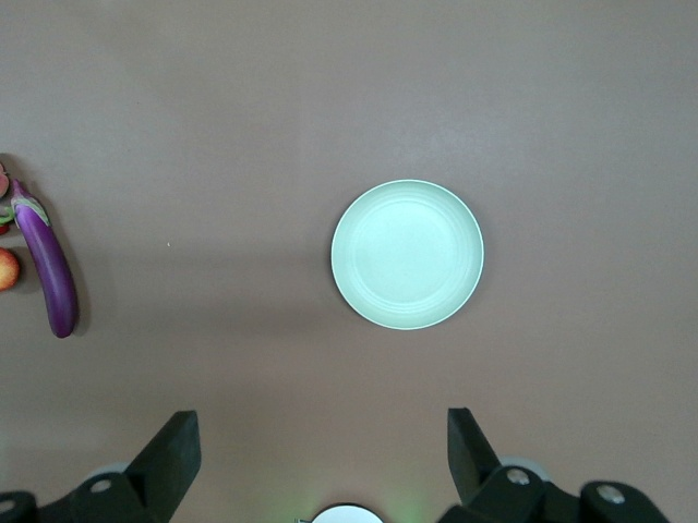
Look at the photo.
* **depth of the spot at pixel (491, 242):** 25 inches
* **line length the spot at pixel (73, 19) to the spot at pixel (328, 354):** 25 inches
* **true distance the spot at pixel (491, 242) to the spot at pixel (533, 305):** 5 inches
